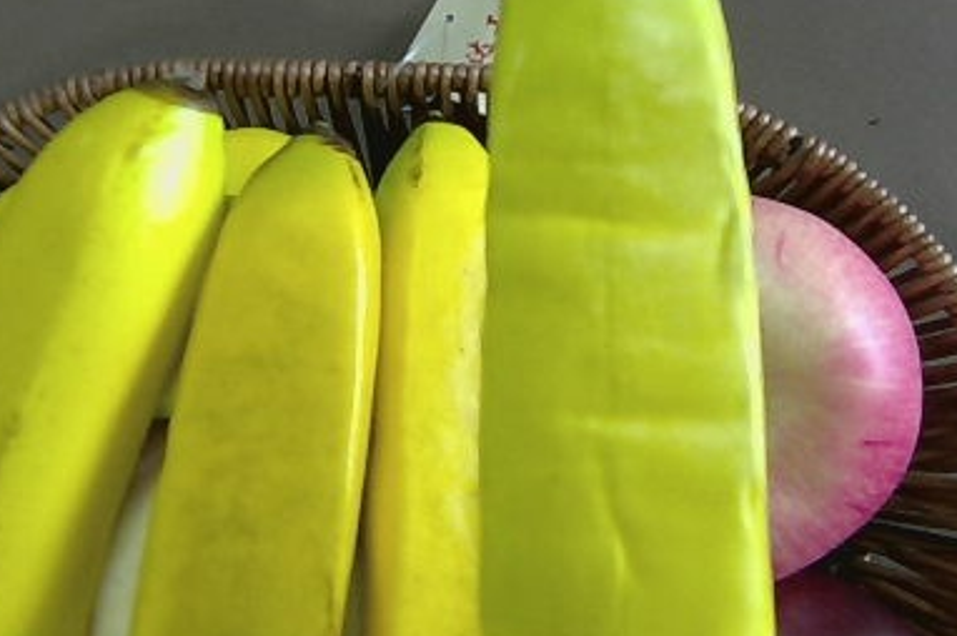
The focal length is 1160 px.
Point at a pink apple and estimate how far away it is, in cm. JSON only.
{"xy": [843, 386], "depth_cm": 22.8}
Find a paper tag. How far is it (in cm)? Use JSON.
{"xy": [459, 28], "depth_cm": 31.7}
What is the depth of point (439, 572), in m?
0.216
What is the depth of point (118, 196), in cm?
21.6
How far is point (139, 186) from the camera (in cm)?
21.8
